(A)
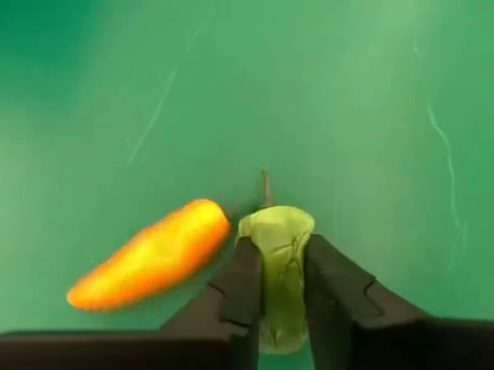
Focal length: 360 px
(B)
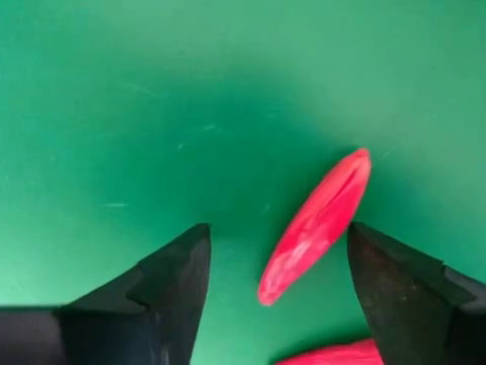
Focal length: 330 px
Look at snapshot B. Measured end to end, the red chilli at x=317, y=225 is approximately 6.5 cm.
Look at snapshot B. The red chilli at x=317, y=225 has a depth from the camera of 10.9 cm.
